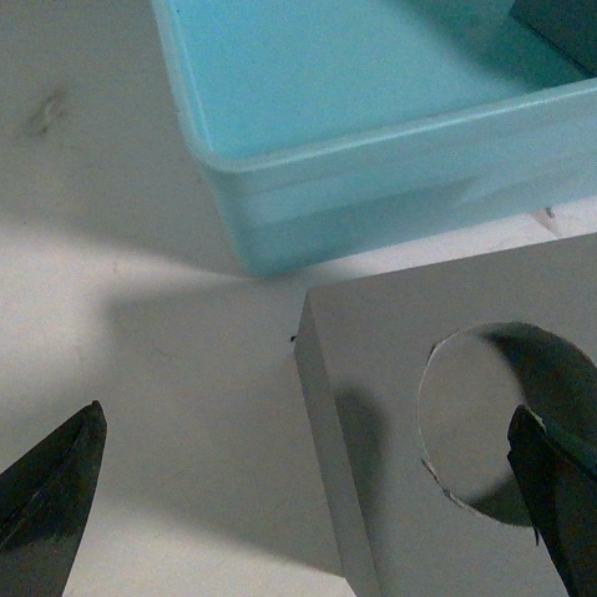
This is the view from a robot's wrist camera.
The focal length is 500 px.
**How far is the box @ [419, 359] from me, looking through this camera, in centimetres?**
12.9 centimetres.

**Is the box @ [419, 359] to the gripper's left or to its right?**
Right.

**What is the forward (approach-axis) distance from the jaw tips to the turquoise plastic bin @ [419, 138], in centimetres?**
5.3 centimetres.

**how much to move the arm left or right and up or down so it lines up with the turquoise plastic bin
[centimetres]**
Right by 3.4 centimetres / up by 4.3 centimetres.

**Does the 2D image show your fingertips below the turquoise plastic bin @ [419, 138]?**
Yes.

